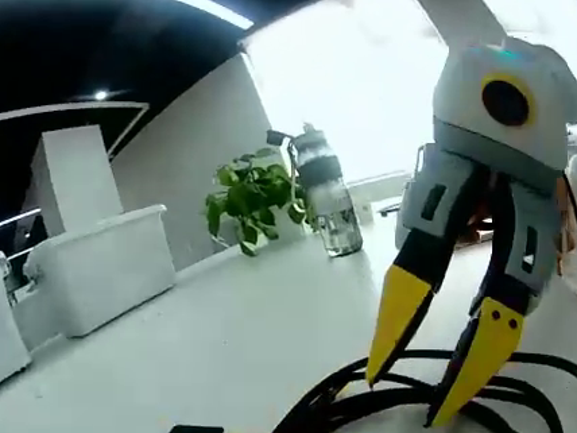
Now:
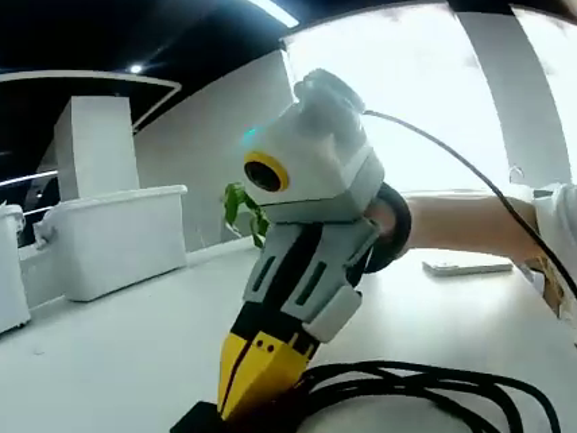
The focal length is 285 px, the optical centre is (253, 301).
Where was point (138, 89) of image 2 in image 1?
[106, 115]
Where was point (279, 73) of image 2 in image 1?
[243, 77]
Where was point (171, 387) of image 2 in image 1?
[167, 417]
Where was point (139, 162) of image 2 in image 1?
[120, 187]
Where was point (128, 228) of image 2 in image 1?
[113, 256]
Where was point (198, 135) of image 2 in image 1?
[174, 151]
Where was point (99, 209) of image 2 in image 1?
[81, 242]
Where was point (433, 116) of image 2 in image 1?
[402, 94]
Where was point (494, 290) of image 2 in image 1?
hidden
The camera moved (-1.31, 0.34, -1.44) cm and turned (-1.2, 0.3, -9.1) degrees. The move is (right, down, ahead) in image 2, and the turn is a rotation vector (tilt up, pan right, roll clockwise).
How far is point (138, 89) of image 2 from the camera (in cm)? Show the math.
Same point in image 1: (106, 115)
Lens distortion: too large to triangulate
Depth by eye ≈ 252.6 cm
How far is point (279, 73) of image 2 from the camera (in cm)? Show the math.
Same point in image 1: (243, 77)
Lens distortion: too large to triangulate
Depth by eye ≈ 209.3 cm
